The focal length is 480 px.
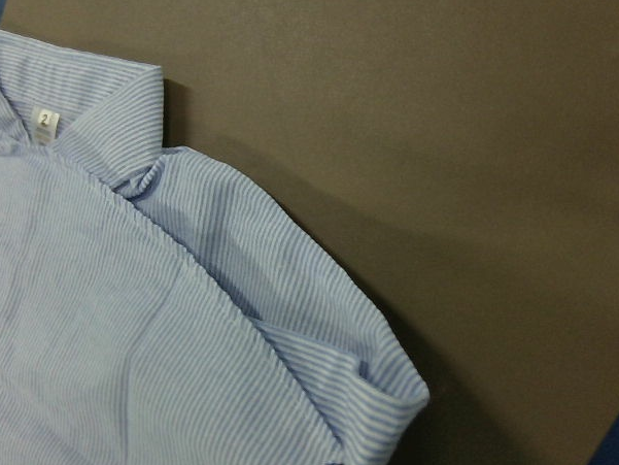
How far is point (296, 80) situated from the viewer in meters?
0.21

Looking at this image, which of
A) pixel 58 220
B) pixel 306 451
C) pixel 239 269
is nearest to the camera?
pixel 306 451

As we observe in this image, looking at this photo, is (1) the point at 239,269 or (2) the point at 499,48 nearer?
(2) the point at 499,48

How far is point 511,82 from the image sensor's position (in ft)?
0.57

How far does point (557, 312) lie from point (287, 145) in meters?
0.13

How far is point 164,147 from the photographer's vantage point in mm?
234

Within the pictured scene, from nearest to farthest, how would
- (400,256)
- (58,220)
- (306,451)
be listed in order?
(306,451) → (400,256) → (58,220)

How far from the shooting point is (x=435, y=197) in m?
0.18

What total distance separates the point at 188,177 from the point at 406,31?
0.373 feet

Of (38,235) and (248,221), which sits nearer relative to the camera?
(248,221)

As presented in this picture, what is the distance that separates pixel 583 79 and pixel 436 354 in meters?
0.11

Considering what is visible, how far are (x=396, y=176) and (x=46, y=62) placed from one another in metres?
0.21

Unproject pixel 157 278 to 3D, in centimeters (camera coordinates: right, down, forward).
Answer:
(-7.0, 2.1, 21.8)

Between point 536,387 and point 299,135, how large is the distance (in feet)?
0.45

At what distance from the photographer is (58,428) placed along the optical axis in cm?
24.0

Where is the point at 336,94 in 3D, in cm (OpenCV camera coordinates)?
(1.1, -5.9, 20.4)

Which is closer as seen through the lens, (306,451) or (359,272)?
(306,451)

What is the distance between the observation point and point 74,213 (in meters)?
0.24

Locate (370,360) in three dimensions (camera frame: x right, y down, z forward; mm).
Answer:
(22, 46, 173)

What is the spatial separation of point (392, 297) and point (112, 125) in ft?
0.53

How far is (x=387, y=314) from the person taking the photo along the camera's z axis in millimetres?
191

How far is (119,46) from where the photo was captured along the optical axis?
10.15 inches

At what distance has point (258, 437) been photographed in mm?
174
